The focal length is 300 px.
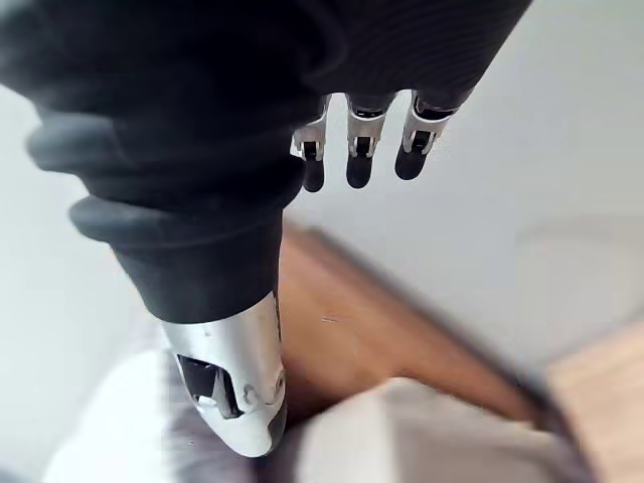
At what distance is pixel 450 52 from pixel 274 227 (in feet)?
0.17

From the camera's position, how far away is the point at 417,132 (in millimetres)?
145

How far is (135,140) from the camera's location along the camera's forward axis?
0.04 m

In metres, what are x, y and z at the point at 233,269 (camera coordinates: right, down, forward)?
(-0.017, 0.003, 0.064)

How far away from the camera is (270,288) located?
0.07 meters

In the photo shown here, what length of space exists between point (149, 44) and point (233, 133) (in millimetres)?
15

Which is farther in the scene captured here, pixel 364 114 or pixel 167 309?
pixel 364 114

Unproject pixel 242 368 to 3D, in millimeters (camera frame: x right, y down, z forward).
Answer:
(-18, 29, 75)

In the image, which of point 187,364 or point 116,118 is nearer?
point 116,118

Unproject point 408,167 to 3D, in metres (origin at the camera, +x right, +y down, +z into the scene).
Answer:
(0.054, -0.049, 0.173)

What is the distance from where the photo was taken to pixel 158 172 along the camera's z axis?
4.9 centimetres

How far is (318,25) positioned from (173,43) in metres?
0.02

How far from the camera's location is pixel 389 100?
0.12 metres

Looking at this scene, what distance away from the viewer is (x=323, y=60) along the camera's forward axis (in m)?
0.05

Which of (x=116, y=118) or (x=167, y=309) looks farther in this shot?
(x=167, y=309)

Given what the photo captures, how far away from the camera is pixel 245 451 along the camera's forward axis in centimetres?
8.9

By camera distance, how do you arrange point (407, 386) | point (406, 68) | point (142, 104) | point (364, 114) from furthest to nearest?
point (407, 386) > point (364, 114) > point (406, 68) > point (142, 104)

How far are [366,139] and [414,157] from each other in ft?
0.09

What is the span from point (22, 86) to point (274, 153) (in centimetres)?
3.7

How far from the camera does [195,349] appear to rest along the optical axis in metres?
0.07

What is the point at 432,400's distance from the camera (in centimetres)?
45.8

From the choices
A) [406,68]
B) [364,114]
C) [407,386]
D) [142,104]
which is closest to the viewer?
[142,104]
